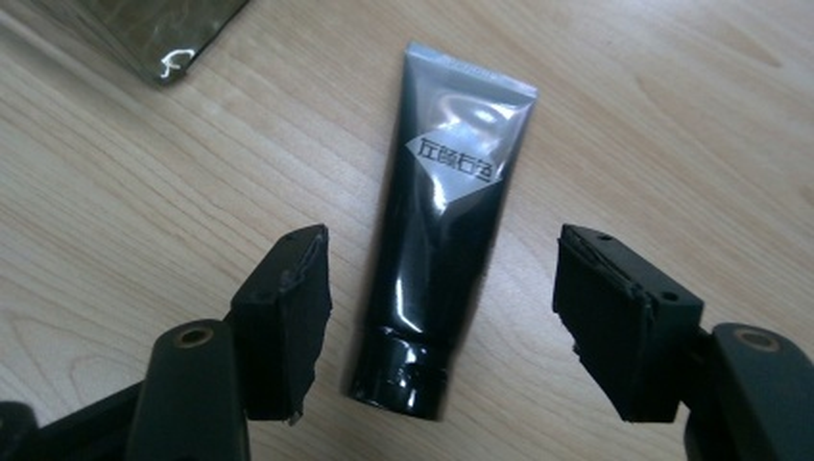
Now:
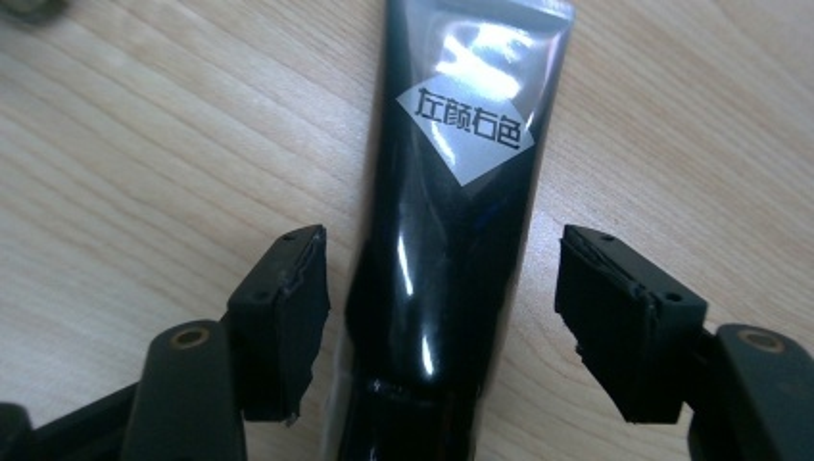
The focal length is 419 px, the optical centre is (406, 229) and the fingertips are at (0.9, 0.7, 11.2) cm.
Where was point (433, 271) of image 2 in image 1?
[421, 272]
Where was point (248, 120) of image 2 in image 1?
[300, 153]
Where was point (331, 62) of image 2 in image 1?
[361, 118]
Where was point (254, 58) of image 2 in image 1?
[307, 113]
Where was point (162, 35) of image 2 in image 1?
[246, 95]
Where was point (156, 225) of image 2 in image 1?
[228, 225]
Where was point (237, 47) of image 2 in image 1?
[296, 105]
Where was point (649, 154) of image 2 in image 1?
[594, 195]
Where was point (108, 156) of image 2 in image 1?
[200, 174]
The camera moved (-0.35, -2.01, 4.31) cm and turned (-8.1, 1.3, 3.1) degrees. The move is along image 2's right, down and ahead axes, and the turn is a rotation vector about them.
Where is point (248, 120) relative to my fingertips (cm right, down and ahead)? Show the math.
Same point in image 1: (300, 153)
Lens distortion: small
With the camera's turn undone = (300, 153) rotated by (8.1, -1.3, -3.1) degrees = (280, 96)
Disparity in x = 280 - 248 = 32 px
Pixels from centre = 280 - 406 = -126 px
Depth = (focal length * move right - pixels from centre * move ahead) / disparity = (419 * (-0.35) - (-126) * 4.31) / 32 = (-146.65 - (-543.06)) / 32 = 396.41 / 32 = 12.4 cm
Right of the camera = (x - centre x) * depth / focal length = (248 - 406) * 12.4 / 419 = -4.7 cm
Down from the camera = (y - centre y) * depth / focal length = (120 - 229) * 12.4 / 419 = -3.2 cm
Offset = (right, down, depth) - fingertips = (-4.7, -3.2, 12.4) - (0.9, 0.7, 11.2) = (-5.6, -3.9, 1.2) cm
Between the fingers? no
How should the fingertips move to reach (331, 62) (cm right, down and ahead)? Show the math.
Same point in image 1: (361, 118)
Lens distortion: small
With the camera's turn undone = (361, 118) rotated by (8.1, -1.3, -3.1) degrees = (341, 54)
Disparity in x = 341 - 331 = 10 px
Pixels from centre = 341 - 406 = -65 px
Depth = (focal length * move right - pixels from centre * move ahead) / disparity = (419 * (-0.35) - (-65) * 4.31) / 10 = (-146.65 - (-280.15)) / 10 = 133.5 / 10 = 13.3 cm
Right of the camera = (x - centre x) * depth / focal length = (331 - 406) * 13.3 / 419 = -2.4 cm
Down from the camera = (y - centre y) * depth / focal length = (62 - 229) * 13.3 / 419 = -5.3 cm
Offset = (right, down, depth) - fingertips = (-2.4, -5.3, 13.3) - (0.9, 0.7, 11.2) = (-3.3, -6.0, 2.1) cm
Between the fingers? no
